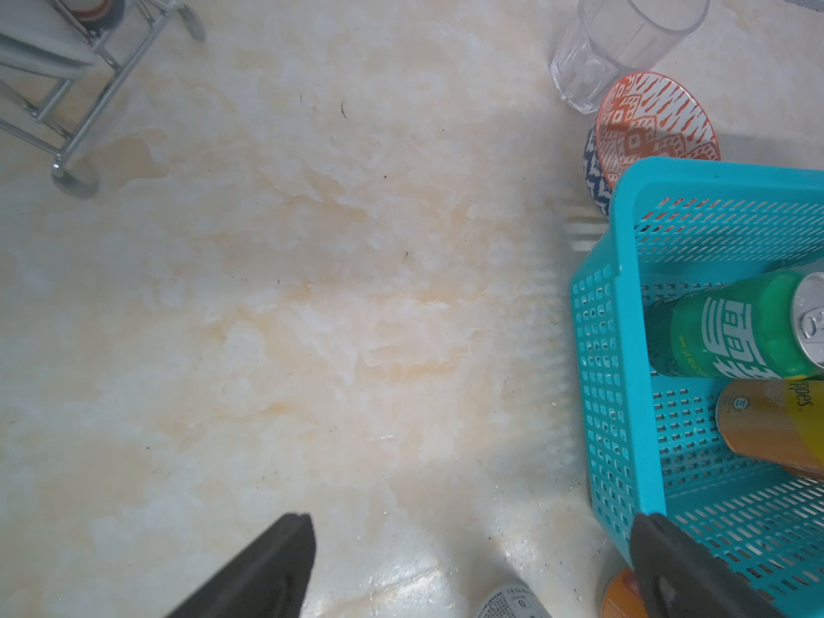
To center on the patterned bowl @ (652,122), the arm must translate right.
